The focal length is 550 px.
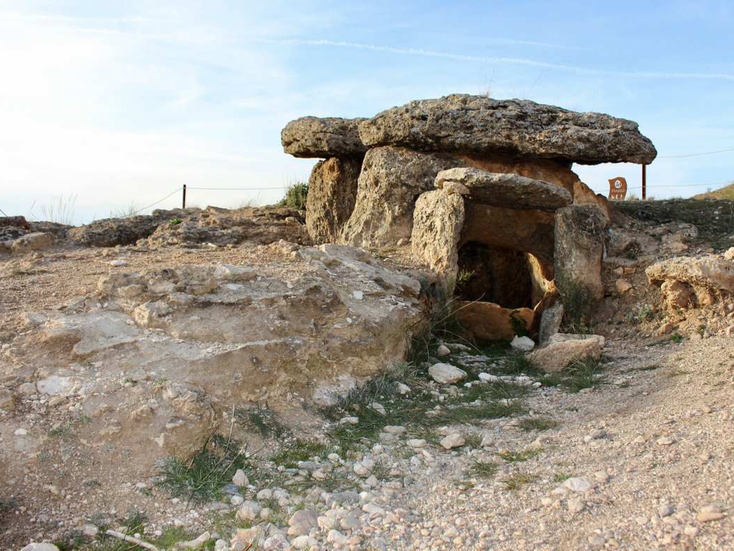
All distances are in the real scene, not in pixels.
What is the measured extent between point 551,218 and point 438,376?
3.19 m

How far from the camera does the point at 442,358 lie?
18.1 feet

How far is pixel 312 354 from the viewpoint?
4.43 meters

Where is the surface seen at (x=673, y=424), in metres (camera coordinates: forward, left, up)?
(3.37, -1.86, -0.91)

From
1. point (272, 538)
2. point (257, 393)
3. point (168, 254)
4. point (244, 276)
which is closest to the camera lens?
point (272, 538)

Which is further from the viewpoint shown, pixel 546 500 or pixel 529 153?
pixel 529 153

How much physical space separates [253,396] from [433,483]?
145 cm

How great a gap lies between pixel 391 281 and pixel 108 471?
3.18 meters

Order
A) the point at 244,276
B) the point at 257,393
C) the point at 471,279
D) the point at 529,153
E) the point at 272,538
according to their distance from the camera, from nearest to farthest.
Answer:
the point at 272,538
the point at 257,393
the point at 244,276
the point at 529,153
the point at 471,279

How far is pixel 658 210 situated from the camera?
7.69 meters

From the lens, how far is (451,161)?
7243 mm

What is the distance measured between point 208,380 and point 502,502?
209 centimetres

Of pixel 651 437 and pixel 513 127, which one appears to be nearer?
pixel 651 437

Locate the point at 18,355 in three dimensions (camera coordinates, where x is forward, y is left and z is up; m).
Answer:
(3.58, 2.32, -0.53)

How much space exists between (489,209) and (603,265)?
152cm

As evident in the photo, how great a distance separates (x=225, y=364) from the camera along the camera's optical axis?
393 centimetres

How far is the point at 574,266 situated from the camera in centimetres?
630

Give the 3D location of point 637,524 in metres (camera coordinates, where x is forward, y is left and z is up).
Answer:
(2.43, -1.19, -1.10)

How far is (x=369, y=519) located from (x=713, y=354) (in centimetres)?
340

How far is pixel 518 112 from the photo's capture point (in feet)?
22.9

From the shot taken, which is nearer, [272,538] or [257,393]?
[272,538]

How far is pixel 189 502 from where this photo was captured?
2.99 meters

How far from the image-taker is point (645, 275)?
241 inches
